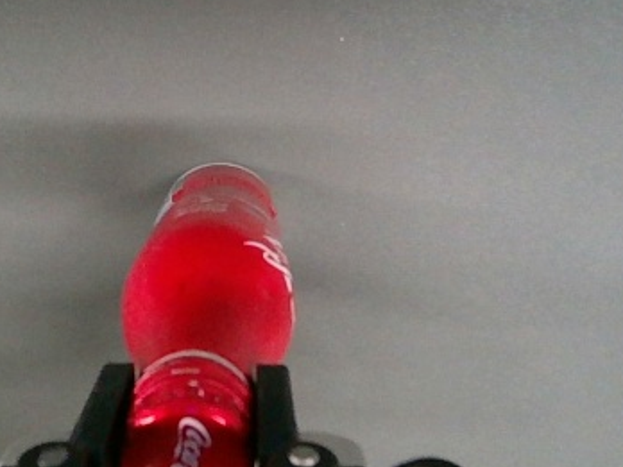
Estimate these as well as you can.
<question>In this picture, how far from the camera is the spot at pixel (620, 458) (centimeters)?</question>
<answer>35.7 centimeters</answer>
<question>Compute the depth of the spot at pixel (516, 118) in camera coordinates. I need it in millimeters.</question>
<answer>308 millimeters</answer>
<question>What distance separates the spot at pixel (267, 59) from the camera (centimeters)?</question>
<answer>28.9 centimeters</answer>
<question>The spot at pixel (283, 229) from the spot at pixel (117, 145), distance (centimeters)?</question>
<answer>8.2 centimeters</answer>
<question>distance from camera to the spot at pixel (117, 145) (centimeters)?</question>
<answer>29.2 centimeters</answer>
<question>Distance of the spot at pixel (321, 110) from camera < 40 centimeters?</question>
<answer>yes</answer>
